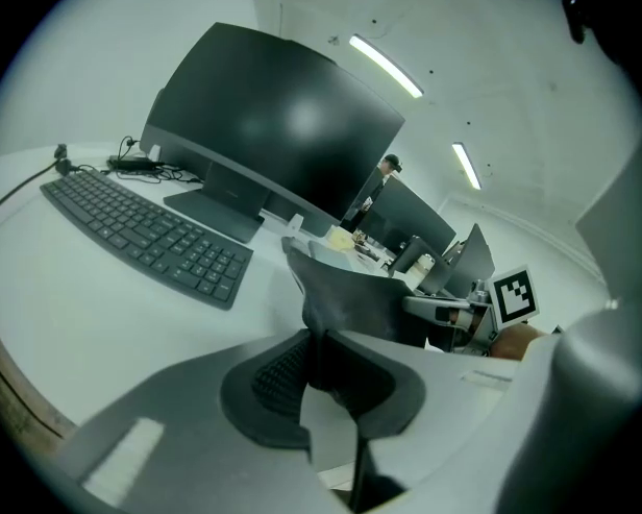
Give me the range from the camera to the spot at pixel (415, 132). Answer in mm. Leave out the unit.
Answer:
2649
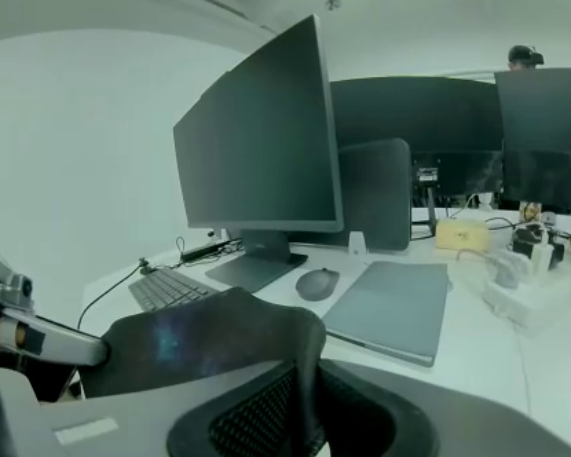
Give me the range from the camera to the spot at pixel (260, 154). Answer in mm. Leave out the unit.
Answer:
351
